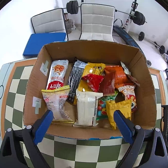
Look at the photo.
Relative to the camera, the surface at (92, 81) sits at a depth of 8 inches.
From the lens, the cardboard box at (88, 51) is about 9 inches away.
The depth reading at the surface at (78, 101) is 8 inches.
